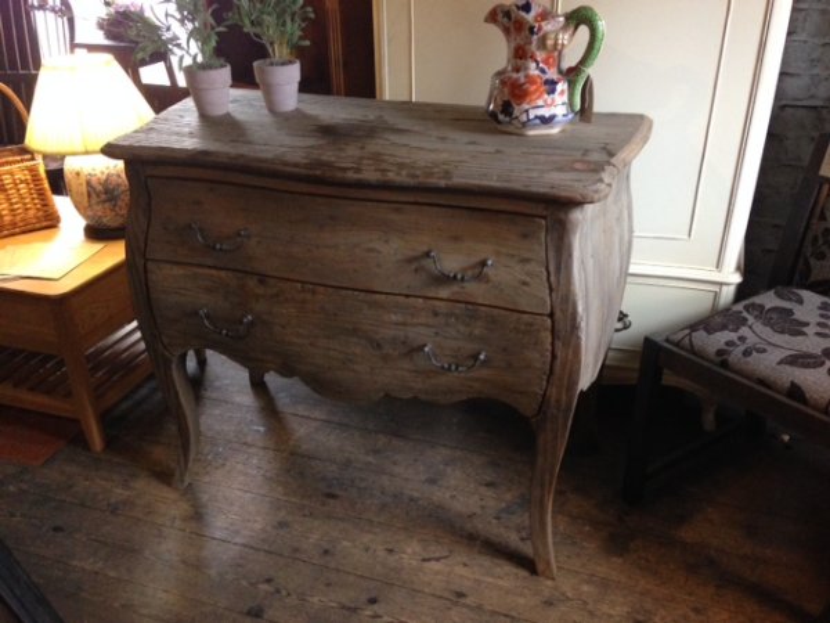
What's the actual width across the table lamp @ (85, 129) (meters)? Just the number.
0.31
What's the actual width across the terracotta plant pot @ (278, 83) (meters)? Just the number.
0.12
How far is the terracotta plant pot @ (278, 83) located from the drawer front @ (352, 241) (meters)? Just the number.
0.47
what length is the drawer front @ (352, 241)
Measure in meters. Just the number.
0.78
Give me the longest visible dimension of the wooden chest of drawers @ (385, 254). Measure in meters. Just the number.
0.99
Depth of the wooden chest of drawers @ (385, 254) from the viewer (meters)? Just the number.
2.33
